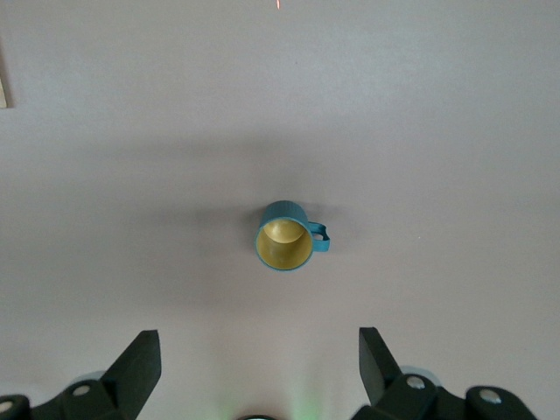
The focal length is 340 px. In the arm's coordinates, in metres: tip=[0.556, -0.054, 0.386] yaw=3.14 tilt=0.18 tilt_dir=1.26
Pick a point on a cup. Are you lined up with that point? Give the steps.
Cup: pixel (286, 241)
Where the gripper would land: (285, 179)
Gap right in the image ≈ 0.000 m
Gap up in the image ≈ -0.103 m
Image right, in the arm's axes = (cos(yaw), sin(yaw)) = (cos(3.14), sin(3.14)) = (-1.000, 0.002)
Image up, in the arm's axes = (-sin(yaw), cos(yaw)) = (-0.002, -1.000)
Move = gap right · image right + gap up · image up = 0.000 · (-1.000, 0.002) + (-0.103) · (-0.002, -1.000) = (0.000, 0.103) m
Target = tip + move = (0.556, -0.054) + (0.000, 0.103) = (0.556, 0.049) m
Distance to move = √(0.000² + 0.103²) = 0.103 m
Lined up (within 0.02 m)? 0.103 ≥ 0.02, so no
